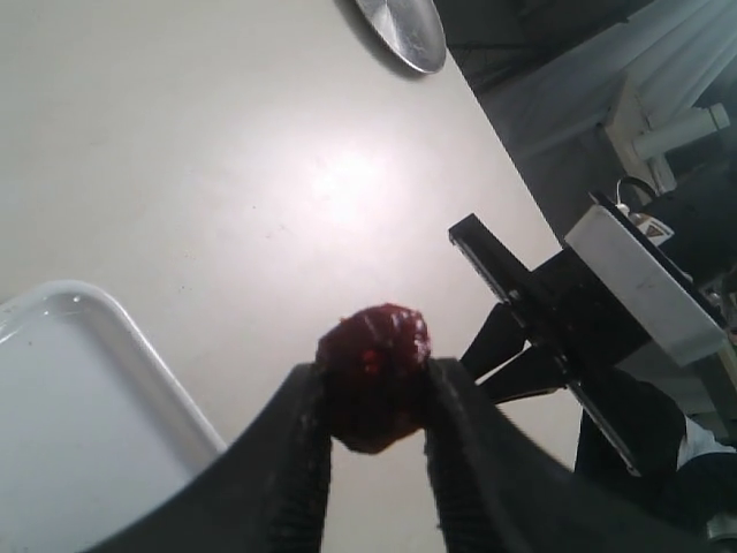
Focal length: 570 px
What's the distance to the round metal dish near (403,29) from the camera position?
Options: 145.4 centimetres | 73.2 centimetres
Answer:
73.2 centimetres
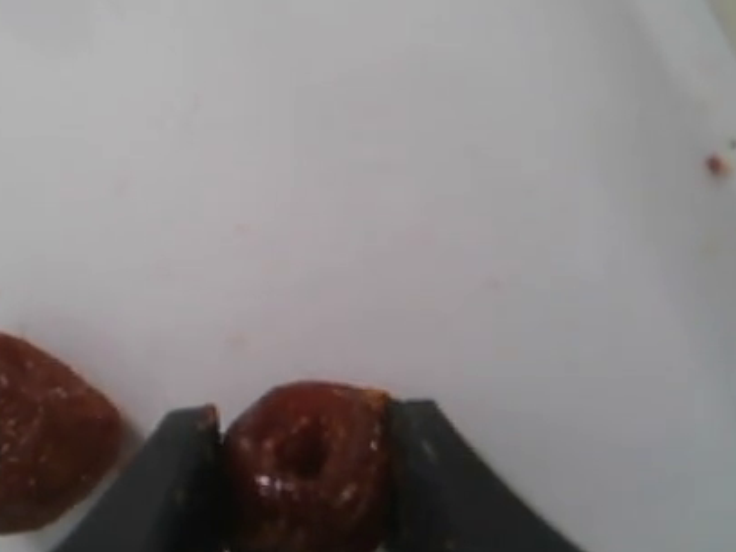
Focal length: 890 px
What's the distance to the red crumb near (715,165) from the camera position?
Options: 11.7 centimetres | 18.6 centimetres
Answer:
11.7 centimetres
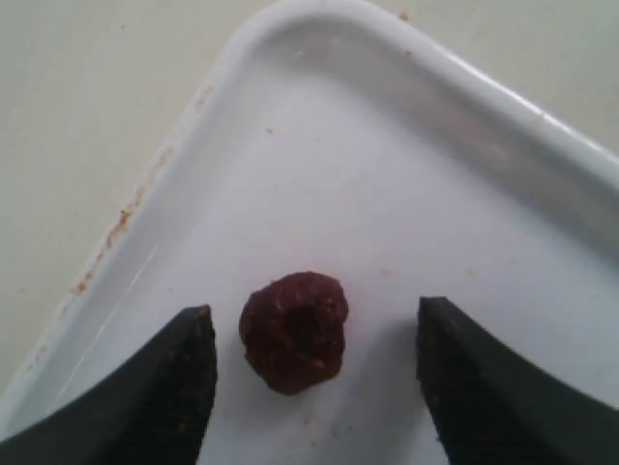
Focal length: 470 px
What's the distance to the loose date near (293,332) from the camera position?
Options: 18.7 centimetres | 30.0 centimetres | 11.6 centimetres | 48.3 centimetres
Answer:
11.6 centimetres
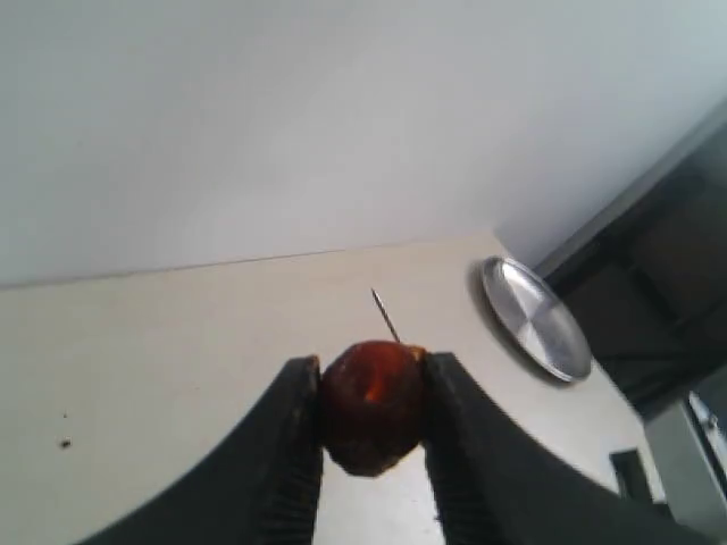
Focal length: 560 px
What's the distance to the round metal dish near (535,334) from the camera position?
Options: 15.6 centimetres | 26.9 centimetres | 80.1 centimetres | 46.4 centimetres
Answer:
80.1 centimetres
